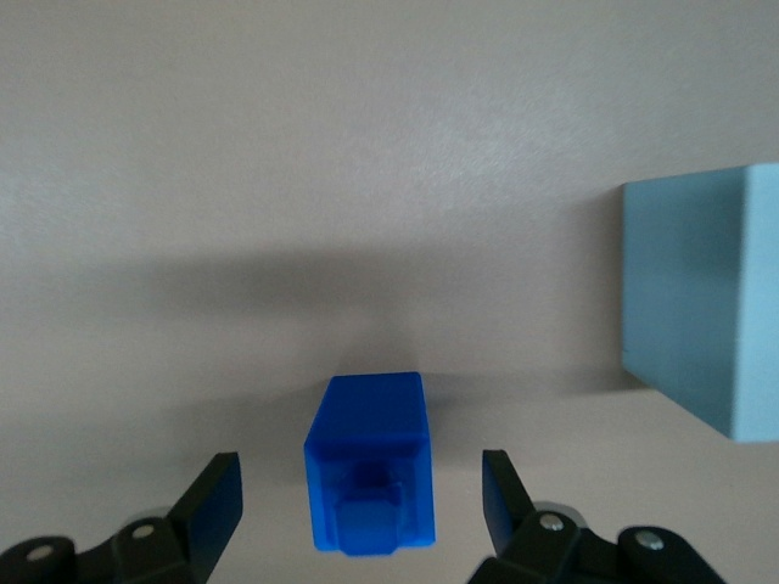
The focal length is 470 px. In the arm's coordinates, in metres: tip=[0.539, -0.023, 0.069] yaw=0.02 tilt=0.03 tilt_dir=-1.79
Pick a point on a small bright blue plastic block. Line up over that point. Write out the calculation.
Small bright blue plastic block: pixel (371, 462)
Where the gripper would land: (367, 438)
Error right in the image ≈ 0.001 m
Error up in the image ≈ -0.007 m
Image right, in the arm's axes = (cos(yaw), sin(yaw)) = (cos(0.02), sin(0.02)) = (1.000, 0.020)
Image up, in the arm's axes = (-sin(yaw), cos(yaw)) = (-0.020, 1.000)
Move = error right · image right + error up · image up = 0.001 · (1.000, 0.020) + (-0.007) · (-0.020, 1.000) = (0.001, -0.007) m
New position = tip + move = (0.539, -0.023) + (0.001, -0.007) = (0.540, -0.030) m
Length of the move = √(0.001² + (-0.007)²) = 0.007 m
Lined up already (within 0.02 m)? 0.007 < 0.02, so yes
